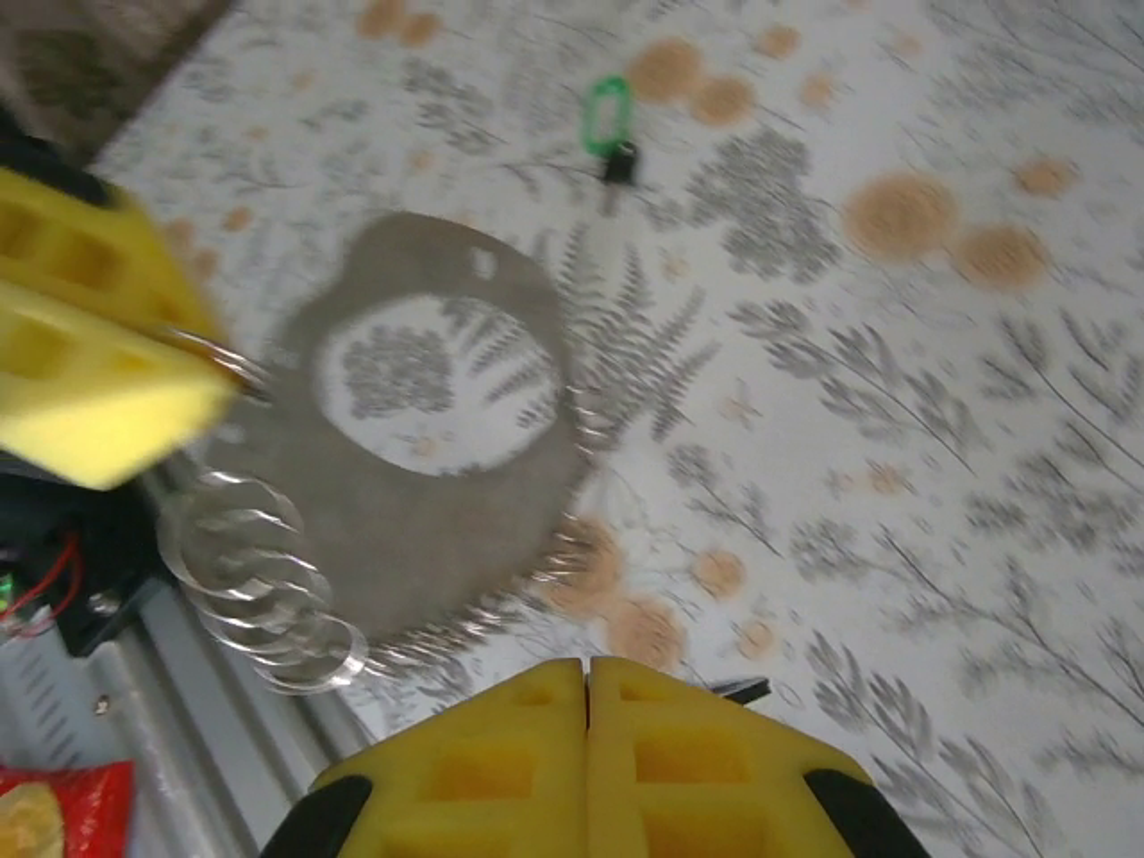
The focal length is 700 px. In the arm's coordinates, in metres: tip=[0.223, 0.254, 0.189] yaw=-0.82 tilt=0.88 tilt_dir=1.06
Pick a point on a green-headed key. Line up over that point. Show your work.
Green-headed key: pixel (608, 122)
Where the gripper would land: (752, 701)
Gap right in the image ≈ -0.041 m
Gap up in the image ≈ 0.274 m
Image right, in the arm's axes = (cos(yaw), sin(yaw)) = (cos(-0.82), sin(-0.82)) = (0.682, -0.731)
Image up, in the arm's axes = (-sin(yaw), cos(yaw)) = (0.731, 0.682)
Move = gap right * image right + gap up * image up = -0.041 * (0.682, -0.731) + 0.274 * (0.731, 0.682) = (0.172, 0.217) m
Target = tip + move = (0.223, 0.254) + (0.172, 0.217) = (0.395, 0.471) m
Distance to move = sqrt(0.172^2 + 0.217^2) = 0.277 m
Lined up before moving (within 0.02 m)? 0.277 >= 0.02, so no
